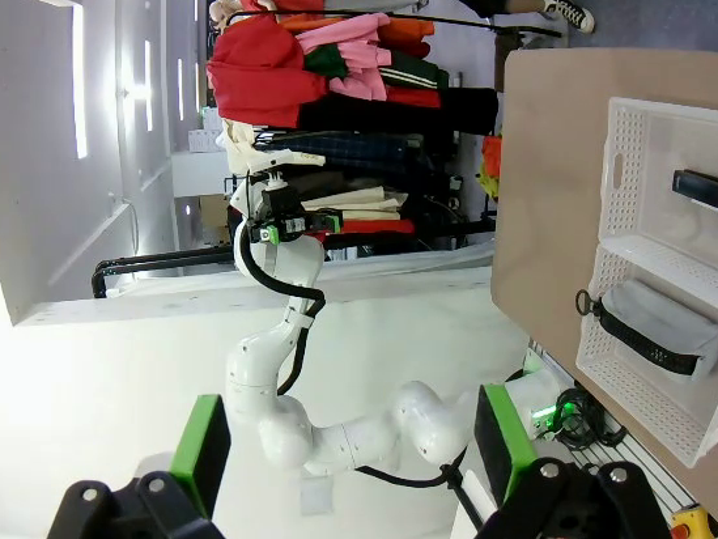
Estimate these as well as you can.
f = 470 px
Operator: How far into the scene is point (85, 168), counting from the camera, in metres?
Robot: About 2.773 metres
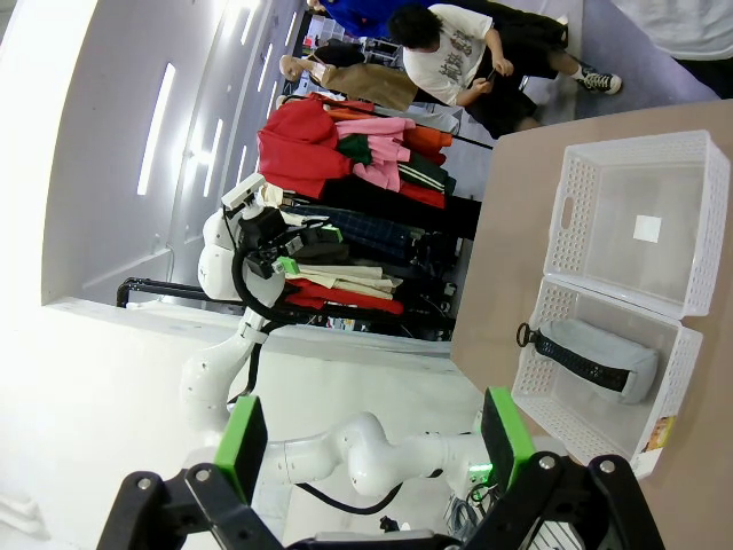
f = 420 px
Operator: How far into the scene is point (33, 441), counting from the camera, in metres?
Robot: About 1.736 metres
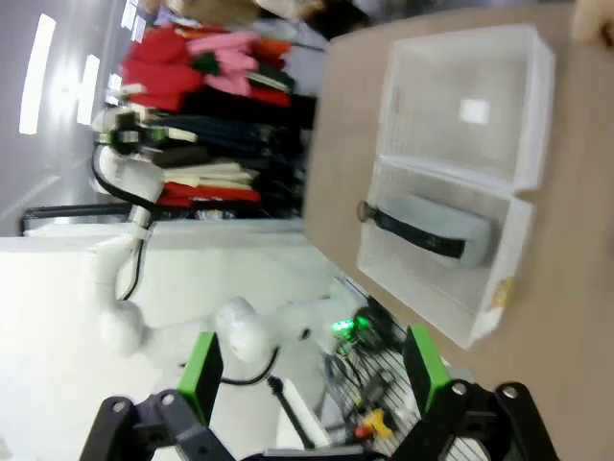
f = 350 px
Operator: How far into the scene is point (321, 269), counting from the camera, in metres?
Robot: About 2.232 metres
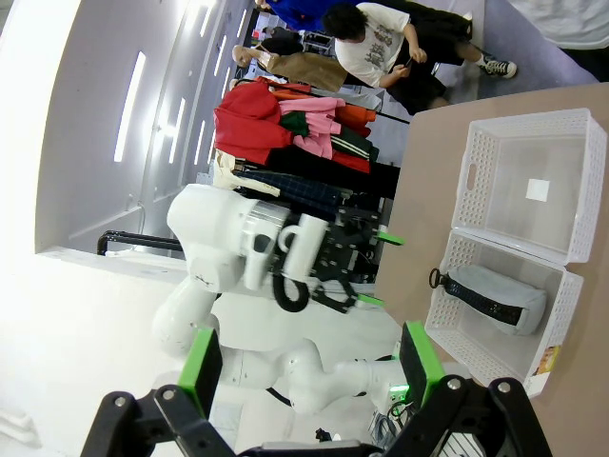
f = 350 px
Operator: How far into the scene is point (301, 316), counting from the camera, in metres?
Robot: About 2.011 metres
